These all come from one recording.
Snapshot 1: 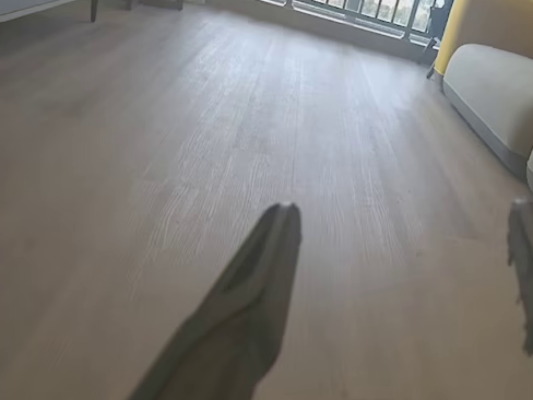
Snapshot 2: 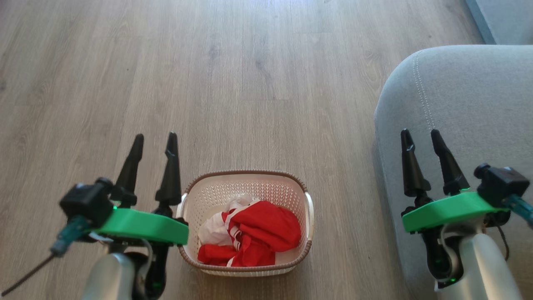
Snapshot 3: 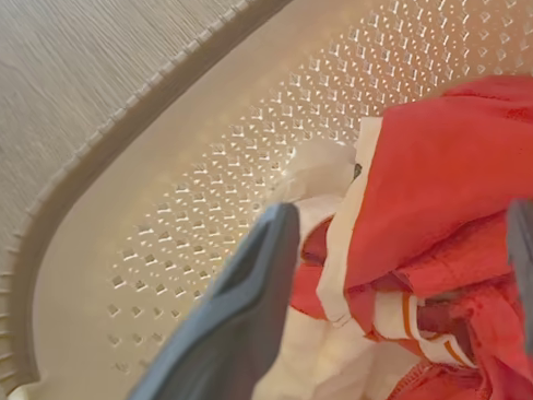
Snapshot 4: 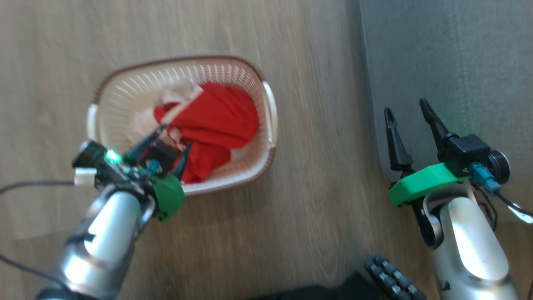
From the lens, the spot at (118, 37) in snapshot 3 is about 0.44 meters away.
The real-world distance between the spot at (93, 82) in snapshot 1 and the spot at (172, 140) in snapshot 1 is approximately 0.45 meters.
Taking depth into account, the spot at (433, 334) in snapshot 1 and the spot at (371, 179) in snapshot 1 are 0.66 meters apart.
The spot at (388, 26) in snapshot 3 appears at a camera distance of 0.26 meters.
